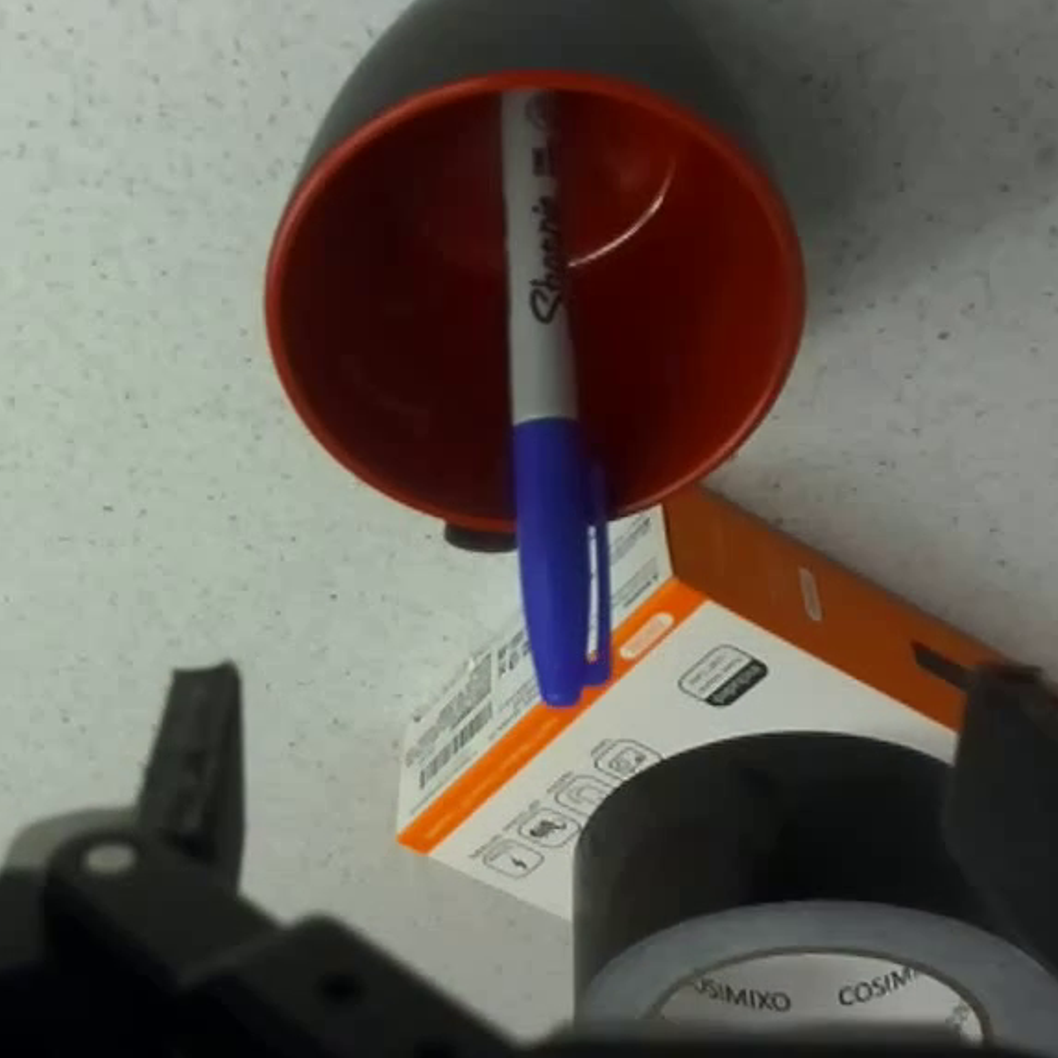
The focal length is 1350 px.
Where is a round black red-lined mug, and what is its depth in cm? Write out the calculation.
Pixel: (541, 17)
Endpoints: (277, 368), (748, 147)
Span in the image = sqrt((748 - 277)^2 + (368 - 147)^2) = 520 px
Actual span: about 8.4 cm
Depth = focal length * actual span / span in the image = 1350 * 8.4 / 520 = 21.8 cm
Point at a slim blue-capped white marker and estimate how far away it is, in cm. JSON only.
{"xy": [558, 484], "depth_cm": 24.0}
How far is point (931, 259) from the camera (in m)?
0.296
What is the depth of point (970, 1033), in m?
0.326
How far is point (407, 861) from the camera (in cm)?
46.1
